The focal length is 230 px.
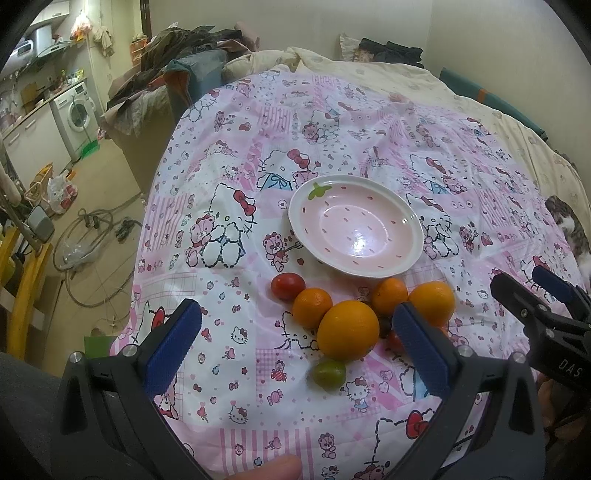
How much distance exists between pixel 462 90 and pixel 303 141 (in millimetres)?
1314

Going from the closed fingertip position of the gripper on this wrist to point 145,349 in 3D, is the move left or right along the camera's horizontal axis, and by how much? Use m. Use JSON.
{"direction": "left", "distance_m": 0.055}

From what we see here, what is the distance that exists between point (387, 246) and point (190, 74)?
514 millimetres

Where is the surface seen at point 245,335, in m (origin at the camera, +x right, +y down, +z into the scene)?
(-0.051, 0.098, 0.208)

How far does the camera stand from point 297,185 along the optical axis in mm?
366

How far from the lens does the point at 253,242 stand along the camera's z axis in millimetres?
284

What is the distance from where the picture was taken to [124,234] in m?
0.894

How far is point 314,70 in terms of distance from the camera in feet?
2.394

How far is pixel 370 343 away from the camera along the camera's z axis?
7.45 inches

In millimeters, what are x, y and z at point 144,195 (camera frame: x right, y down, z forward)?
(-698, -194, 866)

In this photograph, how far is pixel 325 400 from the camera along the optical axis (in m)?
0.175

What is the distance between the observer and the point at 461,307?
0.774ft

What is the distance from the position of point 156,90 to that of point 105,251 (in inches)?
31.27

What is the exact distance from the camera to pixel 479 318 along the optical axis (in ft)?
0.722

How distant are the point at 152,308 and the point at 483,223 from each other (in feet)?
1.869

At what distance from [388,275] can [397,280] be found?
0.040 feet

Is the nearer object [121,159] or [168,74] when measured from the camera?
[168,74]

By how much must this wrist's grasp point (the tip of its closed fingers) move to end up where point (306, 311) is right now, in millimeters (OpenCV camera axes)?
(9, 39, 88)

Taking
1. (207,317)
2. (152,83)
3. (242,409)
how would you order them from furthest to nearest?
(152,83), (207,317), (242,409)

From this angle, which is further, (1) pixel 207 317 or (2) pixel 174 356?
(1) pixel 207 317

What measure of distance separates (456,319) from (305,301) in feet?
0.674

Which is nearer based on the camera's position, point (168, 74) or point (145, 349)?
point (145, 349)

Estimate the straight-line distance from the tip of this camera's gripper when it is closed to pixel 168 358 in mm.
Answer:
80

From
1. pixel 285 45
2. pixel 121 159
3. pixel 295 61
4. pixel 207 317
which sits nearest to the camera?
pixel 207 317

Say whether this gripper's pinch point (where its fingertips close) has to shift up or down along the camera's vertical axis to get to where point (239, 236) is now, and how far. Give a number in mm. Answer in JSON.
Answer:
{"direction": "up", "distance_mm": 36}

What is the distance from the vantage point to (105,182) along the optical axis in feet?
3.780

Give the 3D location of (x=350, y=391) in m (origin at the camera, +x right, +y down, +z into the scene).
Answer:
(0.052, 0.150, 0.179)
